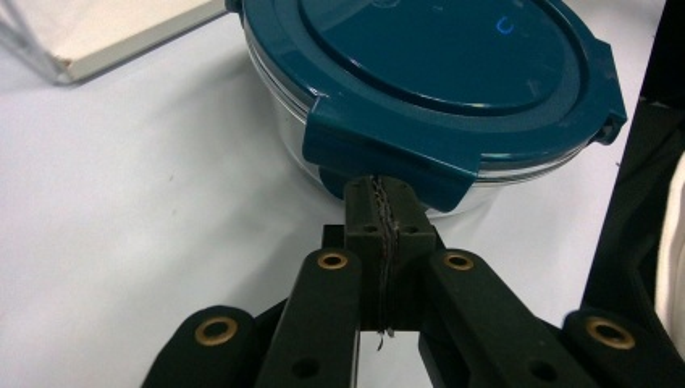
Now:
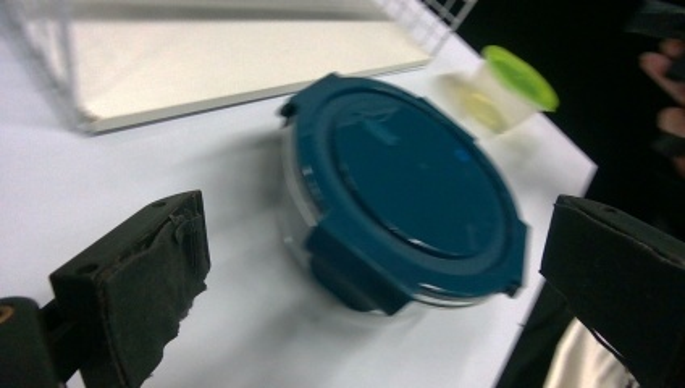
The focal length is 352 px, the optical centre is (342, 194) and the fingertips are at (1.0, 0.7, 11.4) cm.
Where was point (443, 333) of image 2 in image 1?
[520, 220]
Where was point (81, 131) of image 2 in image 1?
[65, 84]
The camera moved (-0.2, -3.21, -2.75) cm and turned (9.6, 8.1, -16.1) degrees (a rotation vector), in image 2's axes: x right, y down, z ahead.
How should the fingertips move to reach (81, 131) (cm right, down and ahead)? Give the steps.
In image 1: (65, 84)
Lens distortion: small
Without the rotation = (65, 84) rotated by (-9.6, -8.1, 16.1) degrees = (33, 53)
Shift in y = 53 − 131 = -78 px
Pixels from centre = 53 − 194 = -141 px
Depth = (focal length × move down − pixels from centre × move ahead) ÷ shift = (352 × (-3.21) − (-141) × (-2.75)) ÷ (-78) = (-1129.92 − 387.75) ÷ (-78) = -1517.67 ÷ (-78) = 19.5 cm
Right of the camera = (x − centre x) × depth ÷ focal length = (81 − 342) × 19.5 ÷ 352 = -14.5 cm
Down from the camera = (y − centre y) × depth ÷ focal length = (131 − 194) × 19.5 ÷ 352 = -3.5 cm
From the fingertips = (right, down, depth) − fingertips = (-14.5, -3.5, 19.5) − (1.0, 0.7, 11.4) = (-15.5, -4.2, 8.1) cm
Would closing now pinch that exact spot? no
